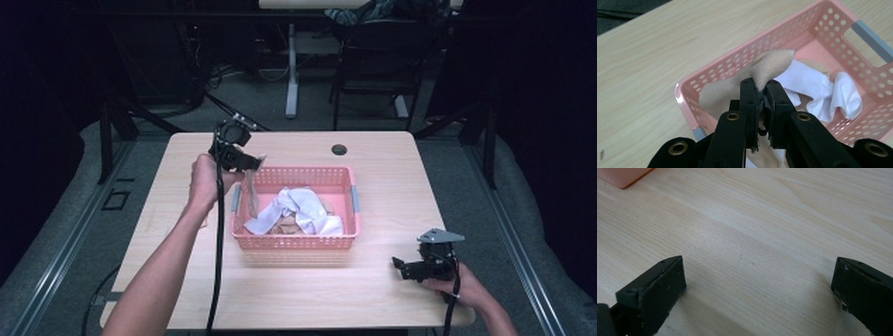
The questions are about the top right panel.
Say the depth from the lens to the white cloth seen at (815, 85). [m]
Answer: around 0.254 m
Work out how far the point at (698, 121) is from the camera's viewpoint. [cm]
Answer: around 20.3 cm
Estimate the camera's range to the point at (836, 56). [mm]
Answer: around 315 mm
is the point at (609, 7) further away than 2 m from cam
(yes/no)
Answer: no
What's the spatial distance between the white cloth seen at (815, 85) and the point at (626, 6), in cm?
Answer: around 141.6 cm
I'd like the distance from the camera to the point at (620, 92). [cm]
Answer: around 29.4 cm
